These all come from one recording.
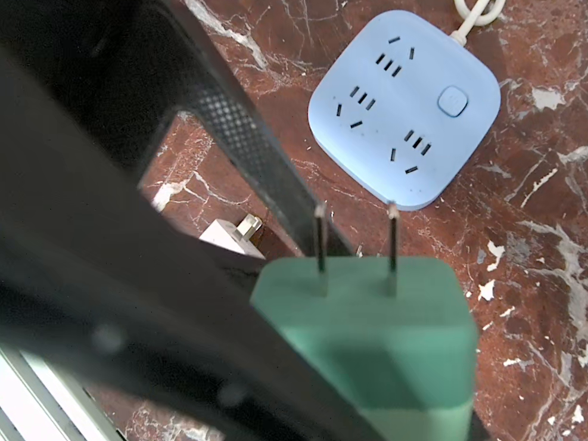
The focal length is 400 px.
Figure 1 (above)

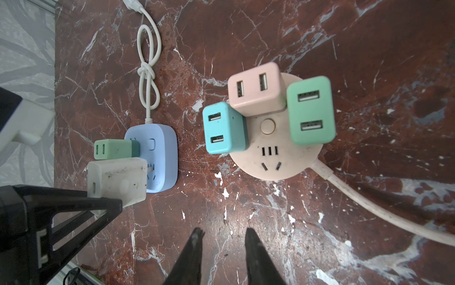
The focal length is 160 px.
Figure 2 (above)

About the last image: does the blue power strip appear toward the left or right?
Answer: left
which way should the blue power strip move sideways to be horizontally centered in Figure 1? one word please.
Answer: left
